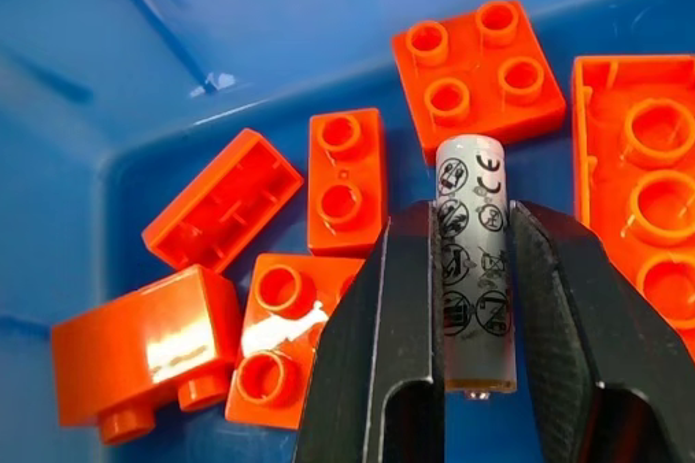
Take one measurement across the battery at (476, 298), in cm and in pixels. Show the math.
Real size ≈ 5.1 cm
Edge pixels: (468, 134), (482, 397)
Size in pixels = √((482 − 468)² + (397 − 134)²) = 263 px
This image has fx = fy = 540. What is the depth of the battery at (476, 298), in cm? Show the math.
Depth = focal length × real size ÷ size in pixels = 540 × 5.1 ÷ 263 = 10.5 cm
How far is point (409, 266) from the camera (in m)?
0.076
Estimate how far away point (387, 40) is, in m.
0.132
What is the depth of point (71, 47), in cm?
11.5
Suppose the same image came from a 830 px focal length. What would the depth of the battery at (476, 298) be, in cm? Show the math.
Depth = focal length × real size ÷ size in pixels = 830 × 5.1 ÷ 263 = 16.1 cm
